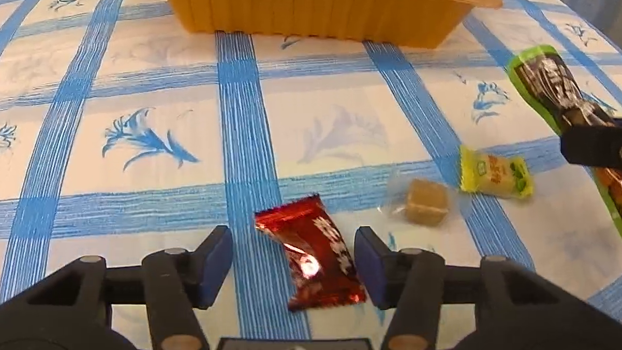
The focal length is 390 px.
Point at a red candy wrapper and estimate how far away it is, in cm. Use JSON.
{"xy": [321, 265], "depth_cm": 15.4}
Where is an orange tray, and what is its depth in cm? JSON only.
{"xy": [418, 5], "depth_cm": 25.9}
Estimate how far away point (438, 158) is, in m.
0.21
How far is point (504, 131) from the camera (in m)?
0.23
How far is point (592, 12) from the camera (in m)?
0.81
